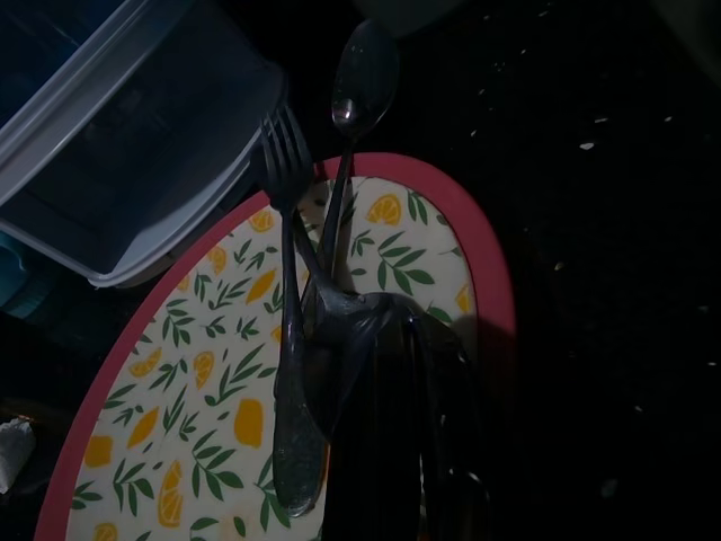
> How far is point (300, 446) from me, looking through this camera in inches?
about 5.3 inches
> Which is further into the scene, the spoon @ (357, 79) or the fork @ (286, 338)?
the spoon
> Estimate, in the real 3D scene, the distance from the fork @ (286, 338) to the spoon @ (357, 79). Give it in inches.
about 5.1 inches
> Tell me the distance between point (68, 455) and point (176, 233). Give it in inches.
about 5.4 inches
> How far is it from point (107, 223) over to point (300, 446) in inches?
about 11.8 inches
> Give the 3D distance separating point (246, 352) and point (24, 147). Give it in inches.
about 6.6 inches
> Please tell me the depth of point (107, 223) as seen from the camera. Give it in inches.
about 14.0 inches
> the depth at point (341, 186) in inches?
about 7.8 inches
